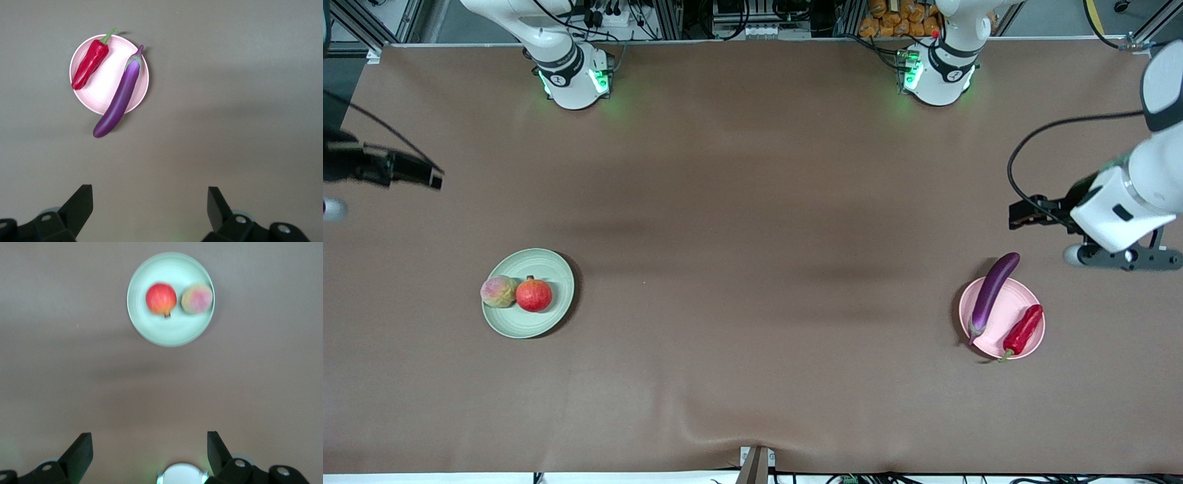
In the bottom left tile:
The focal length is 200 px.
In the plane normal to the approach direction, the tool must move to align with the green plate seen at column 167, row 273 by 2.6 cm to the right and 25.1 cm up.
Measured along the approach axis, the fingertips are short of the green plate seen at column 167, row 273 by 36.3 cm.
